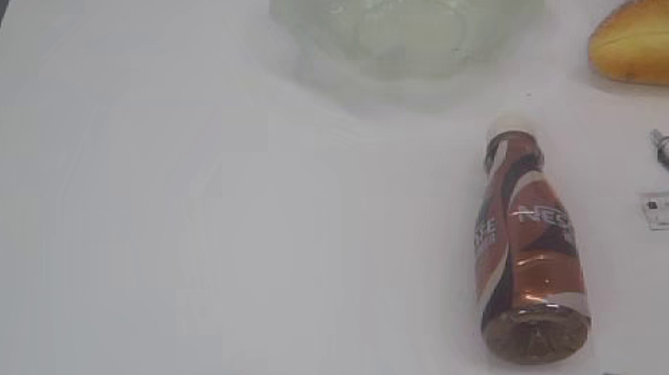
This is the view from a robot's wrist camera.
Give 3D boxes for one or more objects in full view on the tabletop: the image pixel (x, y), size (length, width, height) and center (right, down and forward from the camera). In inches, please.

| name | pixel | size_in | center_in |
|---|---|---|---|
| brown plastic bottle | [529, 276] | [6.4, 2.1, 2.2] | [4.2, 0.9, 15.9] |

